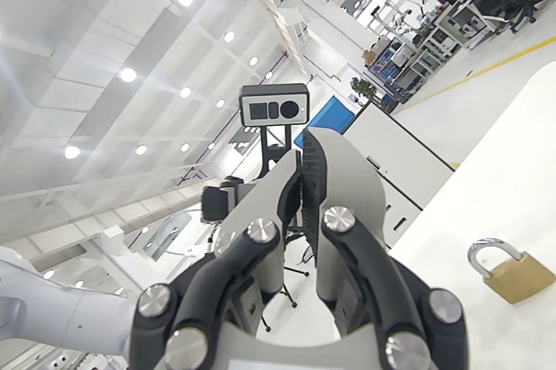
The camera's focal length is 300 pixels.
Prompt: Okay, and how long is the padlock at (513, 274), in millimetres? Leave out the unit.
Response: 61

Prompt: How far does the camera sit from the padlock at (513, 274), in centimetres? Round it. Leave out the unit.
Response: 24

